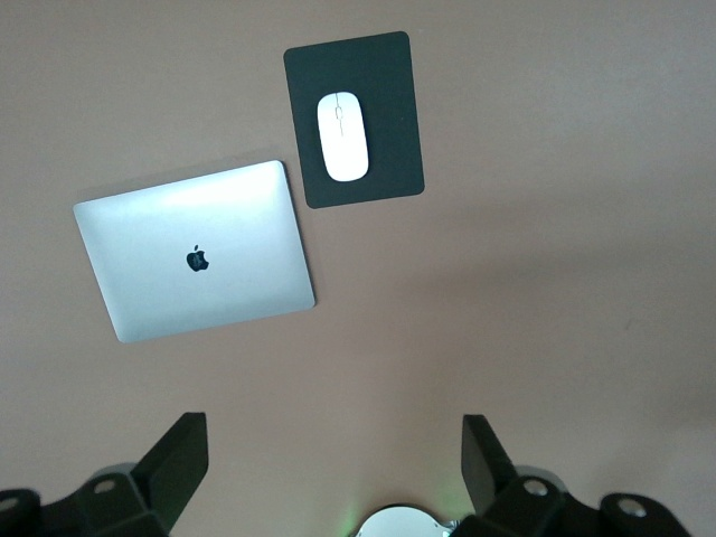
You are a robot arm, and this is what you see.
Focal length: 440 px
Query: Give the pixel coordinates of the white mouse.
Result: column 344, row 137
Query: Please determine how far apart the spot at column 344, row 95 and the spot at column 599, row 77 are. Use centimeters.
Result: About 33 cm.
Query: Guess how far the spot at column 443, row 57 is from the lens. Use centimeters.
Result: About 56 cm.
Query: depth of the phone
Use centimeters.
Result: Not visible.
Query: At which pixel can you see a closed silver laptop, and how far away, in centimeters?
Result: column 196, row 262, 62 cm
